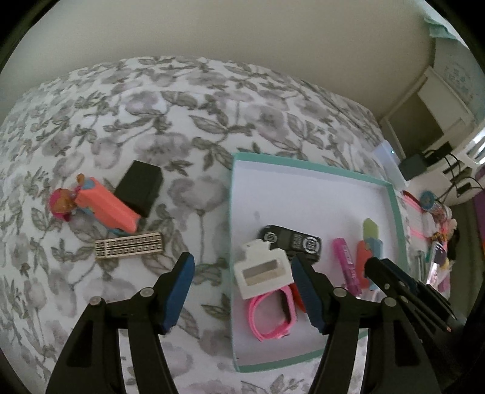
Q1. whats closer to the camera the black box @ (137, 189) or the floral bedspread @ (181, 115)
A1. the black box

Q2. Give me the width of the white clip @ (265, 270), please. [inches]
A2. about 2.0 in

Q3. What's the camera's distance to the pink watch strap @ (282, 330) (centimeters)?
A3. about 15.9 cm

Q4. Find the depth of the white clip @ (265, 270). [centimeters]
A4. about 16.3 cm

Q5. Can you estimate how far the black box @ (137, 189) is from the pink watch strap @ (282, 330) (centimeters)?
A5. about 20.6 cm

